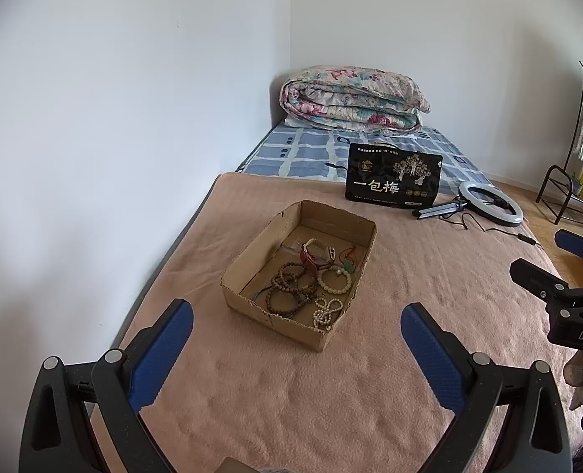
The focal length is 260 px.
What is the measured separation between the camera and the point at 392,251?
1.596ft

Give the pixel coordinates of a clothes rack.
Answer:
(578,122)

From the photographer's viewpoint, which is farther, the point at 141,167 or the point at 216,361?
the point at 141,167

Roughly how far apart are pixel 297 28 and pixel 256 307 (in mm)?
1666

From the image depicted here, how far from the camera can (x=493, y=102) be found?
122.5 centimetres

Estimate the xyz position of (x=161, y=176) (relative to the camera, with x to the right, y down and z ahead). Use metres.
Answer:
(-0.246, -0.111, 0.430)

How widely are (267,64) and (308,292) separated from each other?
1.025 metres

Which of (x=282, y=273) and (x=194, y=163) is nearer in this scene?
(x=282, y=273)

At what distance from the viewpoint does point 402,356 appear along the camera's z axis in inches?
12.31

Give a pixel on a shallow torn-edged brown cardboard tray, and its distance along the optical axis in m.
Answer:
[248, 270], 0.410 m

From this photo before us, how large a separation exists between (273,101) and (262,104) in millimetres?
197

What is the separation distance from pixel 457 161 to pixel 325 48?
1056 mm

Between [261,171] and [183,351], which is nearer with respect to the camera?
[183,351]

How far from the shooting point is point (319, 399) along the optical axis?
0.903ft

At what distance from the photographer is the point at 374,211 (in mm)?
600

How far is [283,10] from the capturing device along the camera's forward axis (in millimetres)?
1010

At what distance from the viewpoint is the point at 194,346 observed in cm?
32.8

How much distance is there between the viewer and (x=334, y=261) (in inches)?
18.06

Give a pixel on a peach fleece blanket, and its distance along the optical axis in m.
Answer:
[335, 405], 0.268 m

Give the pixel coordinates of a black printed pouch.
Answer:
(393, 176)

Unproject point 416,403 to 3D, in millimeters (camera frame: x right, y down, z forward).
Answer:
(163, 221, 255)
